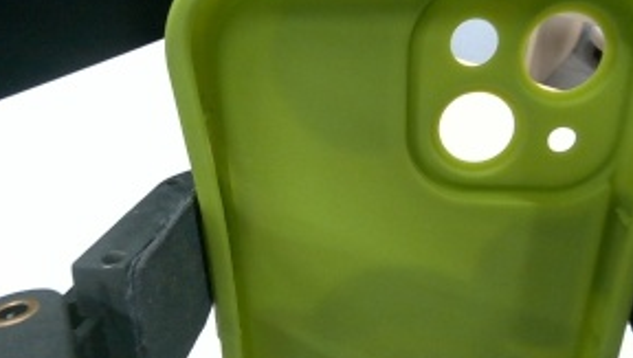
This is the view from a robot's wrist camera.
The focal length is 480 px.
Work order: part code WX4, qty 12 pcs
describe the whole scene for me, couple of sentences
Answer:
A green phone case fills most of the view, with four round holes of different sizes in its raised camera area at the upper right. A dark grey gripper part sits against its left side. Behind it there's a bright white surface, with a black area in the top left corner.
What's farther from the viewpoint: point (45, 53) or point (332, 242)?
Answer:
point (45, 53)
Of the two, point (51, 185) and point (328, 36), which is closest to the camera?
Answer:
point (328, 36)
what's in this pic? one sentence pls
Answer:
A close-up of an empty green phone case with round camera cutouts, next to a dark grey gripper part on the left.
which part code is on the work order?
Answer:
WX4
How much farther off is point (31, 207) than the lime-green phone case at (418, 229) in mm? Digits only.
Answer:
248
Calculate the distance from the lime-green phone case at (418, 229) to point (45, 53). In mm, please. Digits only.
Answer:
1316
